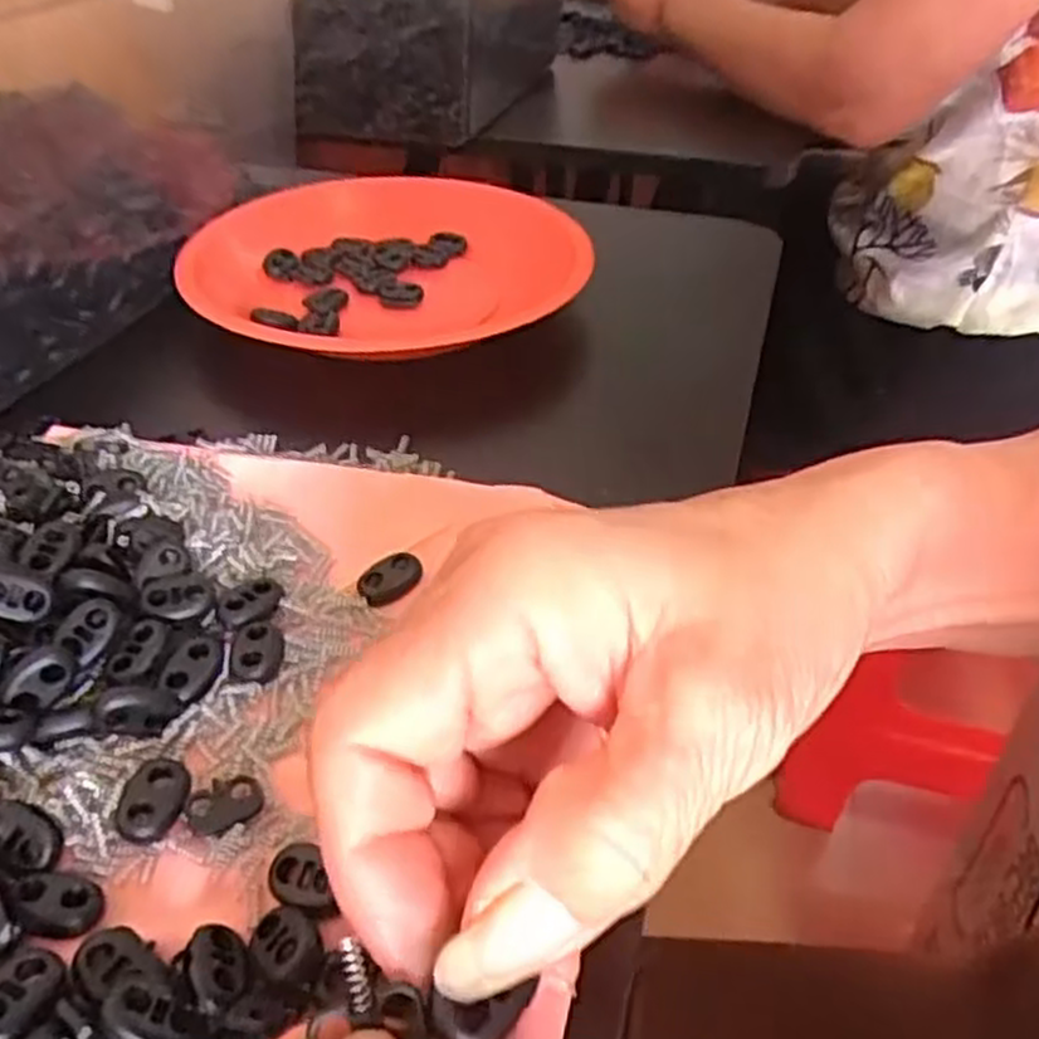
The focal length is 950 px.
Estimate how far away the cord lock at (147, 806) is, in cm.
23.8
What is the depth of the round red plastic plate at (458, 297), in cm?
46.1
